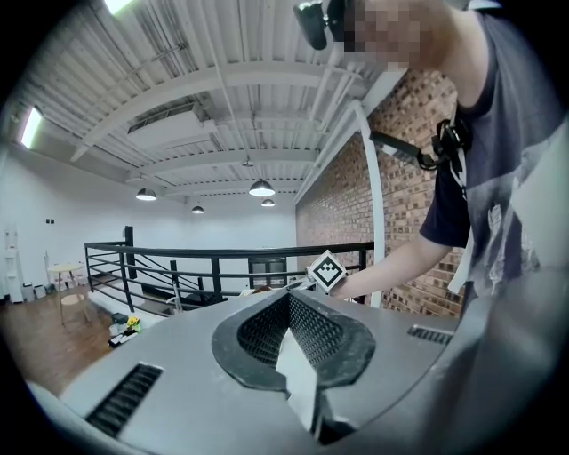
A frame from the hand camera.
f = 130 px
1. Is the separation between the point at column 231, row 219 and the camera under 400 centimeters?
nope
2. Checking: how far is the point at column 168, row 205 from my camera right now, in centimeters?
I'd estimate 437.8 centimeters.
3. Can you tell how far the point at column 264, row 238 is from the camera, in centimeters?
557.4 centimeters, roughly.
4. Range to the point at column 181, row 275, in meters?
I'd say 1.070 meters.
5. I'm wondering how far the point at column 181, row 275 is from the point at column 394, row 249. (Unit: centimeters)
Around 198.0 centimeters.
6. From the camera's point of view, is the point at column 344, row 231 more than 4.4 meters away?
nope
